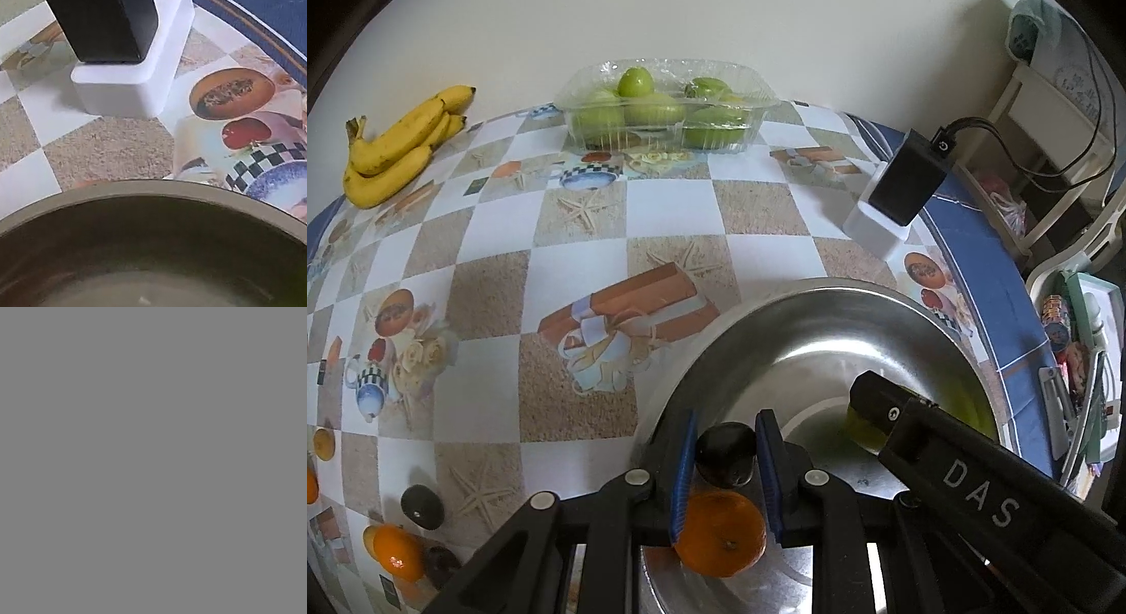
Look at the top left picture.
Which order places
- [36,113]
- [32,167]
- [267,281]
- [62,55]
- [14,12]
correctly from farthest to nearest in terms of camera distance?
[14,12] > [62,55] > [36,113] > [32,167] > [267,281]

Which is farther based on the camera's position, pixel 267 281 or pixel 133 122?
pixel 133 122

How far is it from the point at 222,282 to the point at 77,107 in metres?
0.140

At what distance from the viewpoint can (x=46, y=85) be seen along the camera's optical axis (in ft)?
0.791

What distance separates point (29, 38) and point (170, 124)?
0.540 ft

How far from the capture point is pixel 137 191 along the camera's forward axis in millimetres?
142

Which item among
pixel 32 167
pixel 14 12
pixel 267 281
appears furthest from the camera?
pixel 14 12

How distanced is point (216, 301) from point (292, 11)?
226mm

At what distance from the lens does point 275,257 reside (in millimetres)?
127

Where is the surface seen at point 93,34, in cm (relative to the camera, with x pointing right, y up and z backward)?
(-2.9, 6.3, -17.5)

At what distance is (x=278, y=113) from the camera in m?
0.193

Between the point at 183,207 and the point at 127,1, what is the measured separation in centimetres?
10.0

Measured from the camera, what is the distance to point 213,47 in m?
0.235

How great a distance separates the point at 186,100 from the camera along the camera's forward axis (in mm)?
210

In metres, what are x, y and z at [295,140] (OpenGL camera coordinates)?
(0.075, 0.011, -0.181)

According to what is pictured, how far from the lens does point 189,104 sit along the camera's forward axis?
8.17 inches

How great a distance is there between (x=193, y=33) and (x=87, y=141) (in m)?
0.113

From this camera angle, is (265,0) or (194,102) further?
(265,0)

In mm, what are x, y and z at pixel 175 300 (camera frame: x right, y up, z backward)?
(10, -62, -141)

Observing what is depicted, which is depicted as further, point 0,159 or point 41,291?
point 0,159

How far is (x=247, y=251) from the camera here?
0.133 metres

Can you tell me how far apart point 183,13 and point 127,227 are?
158 mm

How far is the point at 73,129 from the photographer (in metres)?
0.212
